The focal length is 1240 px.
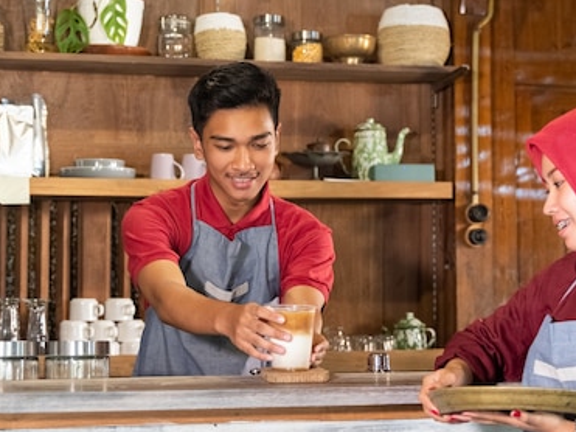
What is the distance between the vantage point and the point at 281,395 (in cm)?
229

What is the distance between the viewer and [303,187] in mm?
4848

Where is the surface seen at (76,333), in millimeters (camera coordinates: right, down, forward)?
(-787, 438, 4686)

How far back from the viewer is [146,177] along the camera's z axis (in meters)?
5.02

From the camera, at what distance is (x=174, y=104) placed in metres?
5.09

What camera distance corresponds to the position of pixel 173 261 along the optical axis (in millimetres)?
2912

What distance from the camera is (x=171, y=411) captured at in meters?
2.34

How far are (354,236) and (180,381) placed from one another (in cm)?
284

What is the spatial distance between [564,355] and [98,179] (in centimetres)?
294

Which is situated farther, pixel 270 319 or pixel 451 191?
pixel 451 191

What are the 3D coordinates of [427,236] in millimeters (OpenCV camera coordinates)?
(592, 89, 5252)

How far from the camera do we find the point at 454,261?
16.8 feet

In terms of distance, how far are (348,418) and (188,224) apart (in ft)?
2.97

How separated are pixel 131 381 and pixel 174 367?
0.71 m

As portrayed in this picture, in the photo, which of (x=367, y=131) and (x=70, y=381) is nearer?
(x=70, y=381)

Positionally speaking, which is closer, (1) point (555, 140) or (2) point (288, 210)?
(1) point (555, 140)

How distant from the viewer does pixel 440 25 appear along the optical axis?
16.2 ft

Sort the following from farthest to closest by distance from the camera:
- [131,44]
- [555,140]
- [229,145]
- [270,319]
[131,44] → [229,145] → [270,319] → [555,140]

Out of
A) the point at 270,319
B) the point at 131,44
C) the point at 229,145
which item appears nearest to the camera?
the point at 270,319

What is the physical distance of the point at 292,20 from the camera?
205 inches

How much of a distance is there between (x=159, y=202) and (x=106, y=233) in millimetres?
1969

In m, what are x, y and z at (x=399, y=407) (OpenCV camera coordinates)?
(0.22, 0.37, 2.42)

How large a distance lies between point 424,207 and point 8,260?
5.64 ft
